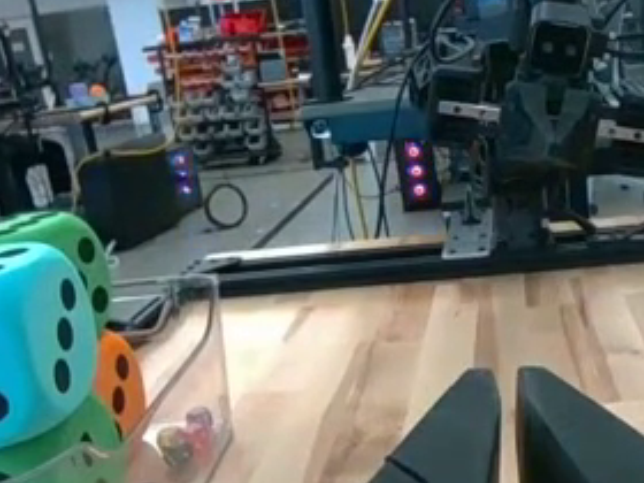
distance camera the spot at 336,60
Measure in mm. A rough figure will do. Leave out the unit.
1231
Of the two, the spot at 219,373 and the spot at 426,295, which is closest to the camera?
spot at 219,373
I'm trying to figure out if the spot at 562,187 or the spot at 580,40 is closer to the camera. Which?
spot at 580,40
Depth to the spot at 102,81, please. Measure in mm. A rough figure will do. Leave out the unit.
5672
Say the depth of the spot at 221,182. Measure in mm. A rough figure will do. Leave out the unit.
5565
